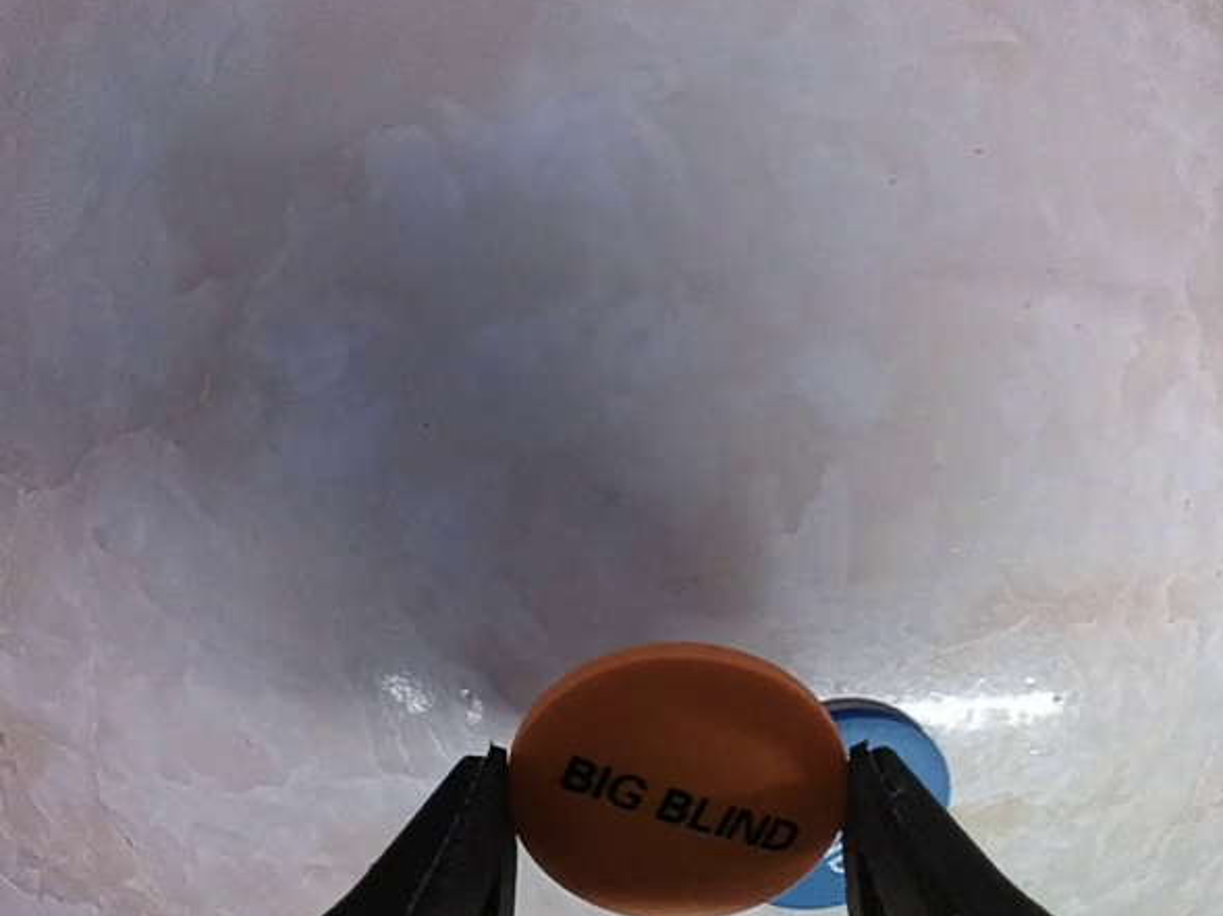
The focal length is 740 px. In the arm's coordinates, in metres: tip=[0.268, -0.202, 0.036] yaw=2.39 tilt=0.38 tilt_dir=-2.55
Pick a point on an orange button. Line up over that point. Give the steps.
Orange button: pixel (680, 771)
Spot straight below the gripper: (675, 787)
Offset right in the picture ≈ 0.001 m
Offset up in the picture ≈ 0.006 m
Picture right, in the arm's axes = (cos(yaw), sin(yaw)) = (cos(2.39), sin(2.39)) = (-0.731, 0.683)
Picture up, in the arm's axes = (-sin(yaw), cos(yaw)) = (-0.683, -0.731)
Move = offset right * picture right + offset up * picture up = 0.001 * (-0.731, 0.683) + 0.006 * (-0.683, -0.731) = (-0.005, -0.004) m
New position = tip + move = (0.268, -0.202) + (-0.005, -0.004) = (0.263, -0.206) m
Length of the move = sqrt((-0.005)^2 + (-0.004)^2) = 0.006 m
Already lined up (within 0.02 m)? 0.006 < 0.02, so yes
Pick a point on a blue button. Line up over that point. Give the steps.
Blue button: pixel (868, 723)
Spot straight below the gripper: (675, 787)
Offset right in the picture ≈ 0.040 m
Offset up in the picture ≈ -0.009 m (measured parallel to the ground, though from here the point appears above the landing spot)
Picture right, in the arm's axes = (cos(yaw), sin(yaw)) = (cos(2.39), sin(2.39)) = (-0.731, 0.683)
Picture up, in the arm's axes = (-sin(yaw), cos(yaw)) = (-0.683, -0.731)
Move = offset right * picture right + offset up * picture up = 0.040 * (-0.731, 0.683) + (-0.009) * (-0.683, -0.731) = (-0.023, 0.034) m
New position = tip + move = (0.268, -0.202) + (-0.023, 0.034) = (0.245, -0.168) m
Length of the move = sqrt((-0.023)^2 + 0.034^2) = 0.041 m
Already lined up (within 0.02 m)? 0.041 >= 0.02, so no
